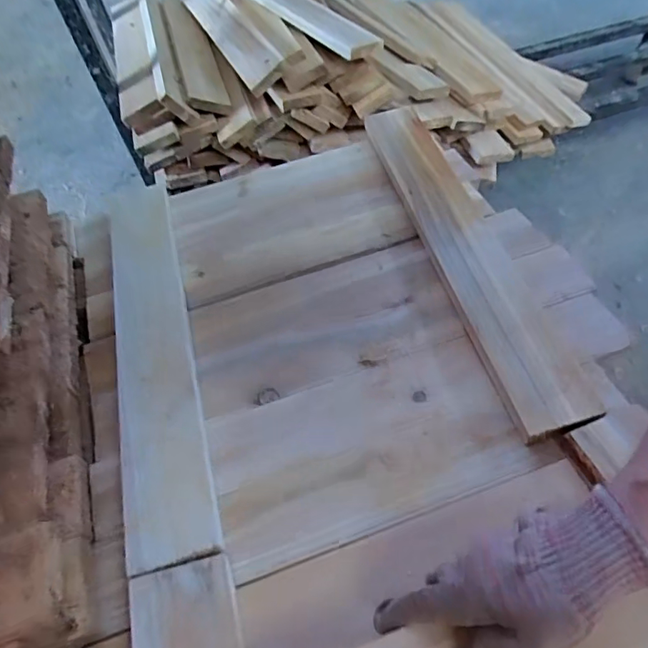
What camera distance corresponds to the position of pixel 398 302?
558 millimetres

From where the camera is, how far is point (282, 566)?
402mm

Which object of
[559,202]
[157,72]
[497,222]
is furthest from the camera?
[559,202]

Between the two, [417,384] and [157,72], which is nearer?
[417,384]

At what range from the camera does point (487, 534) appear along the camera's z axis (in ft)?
1.309

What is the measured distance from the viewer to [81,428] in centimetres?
49.8

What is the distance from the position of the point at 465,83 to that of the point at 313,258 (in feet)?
2.119

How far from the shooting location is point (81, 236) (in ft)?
2.260

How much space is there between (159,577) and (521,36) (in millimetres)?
2469

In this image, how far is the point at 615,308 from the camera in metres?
1.128

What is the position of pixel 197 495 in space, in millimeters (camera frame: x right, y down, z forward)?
(-103, 140, 425)

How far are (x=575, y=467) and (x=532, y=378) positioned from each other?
8.9 cm

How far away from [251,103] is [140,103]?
0.612 feet

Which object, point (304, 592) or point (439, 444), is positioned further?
point (439, 444)

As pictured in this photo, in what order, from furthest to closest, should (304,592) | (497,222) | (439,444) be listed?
1. (497,222)
2. (439,444)
3. (304,592)

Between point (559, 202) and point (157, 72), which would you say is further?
point (559, 202)

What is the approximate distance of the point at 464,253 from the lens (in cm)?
59.0

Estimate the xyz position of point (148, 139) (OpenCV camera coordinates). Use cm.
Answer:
(-30.0, -31.5, 89.3)

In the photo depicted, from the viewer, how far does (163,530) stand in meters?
0.408

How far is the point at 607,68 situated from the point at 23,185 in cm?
179.3

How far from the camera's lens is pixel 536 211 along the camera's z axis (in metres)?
1.352

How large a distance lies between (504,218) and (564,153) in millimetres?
1029

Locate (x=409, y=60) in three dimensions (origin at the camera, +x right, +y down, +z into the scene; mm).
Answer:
(172, -528, 1043)
